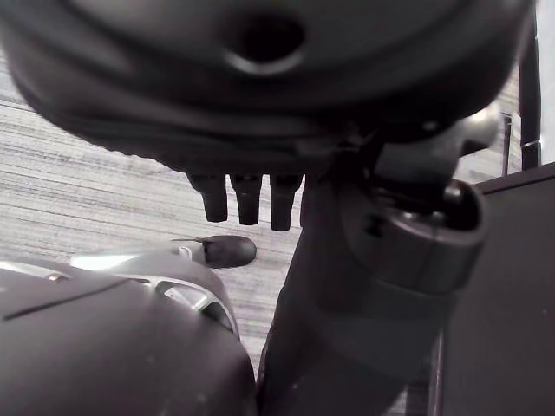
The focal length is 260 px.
Question: The point at (514,89) vs the point at (306,30): is the first one farther from the camera? Return a boolean.
Answer: True

Question: How far is the point at (360,285) located from the point at (218,380)? Answer in a sentence.
Answer: The point at (218,380) lies at a distance from the point at (360,285) of about 0.092 m.

Question: Estimate the true distance between the point at (541,81) and the point at (514,89). Answer in a sentence.
Answer: Measured point to point, the point at (541,81) and the point at (514,89) are 0.071 m apart.

Question: The point at (427,179) or the point at (218,380), which one's closer? Answer in a sentence.
Answer: Depth-wise, of the point at (218,380) and the point at (427,179), the nearer is the point at (427,179).

Question: Where along the depth axis is the point at (545,167), counting from the camera? Answer in a sentence.
Answer: In camera coordinates, the point at (545,167) has a depth of 0.282 m.

Question: How far does the camera sit from the point at (360,285)? Answer in a sentence.
Answer: The distance between the lens and the point at (360,285) is 0.061 m.

Question: I need the actual distance from the point at (306,30) to the point at (545,167), not the on-screen one. Answer in a sentence.
Answer: The segment joining the point at (306,30) and the point at (545,167) has a length of 0.379 m.

Question: Depth reading at the point at (541,81)? Answer in a sentence.
Answer: The range from the camera to the point at (541,81) is 0.756 m.

